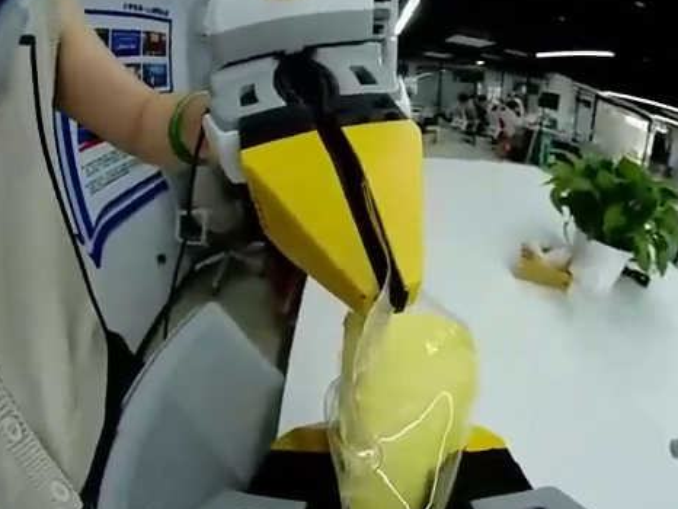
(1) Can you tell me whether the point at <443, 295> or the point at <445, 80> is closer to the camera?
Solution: The point at <443, 295>
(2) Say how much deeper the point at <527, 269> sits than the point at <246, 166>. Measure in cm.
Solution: 49.8 cm
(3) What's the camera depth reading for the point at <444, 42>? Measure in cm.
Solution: 452.8 cm
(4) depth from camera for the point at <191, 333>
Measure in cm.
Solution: 32.5 cm
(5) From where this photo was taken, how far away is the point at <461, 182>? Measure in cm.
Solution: 121.9 cm
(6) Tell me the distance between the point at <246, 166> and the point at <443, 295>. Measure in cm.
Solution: 55.4 cm
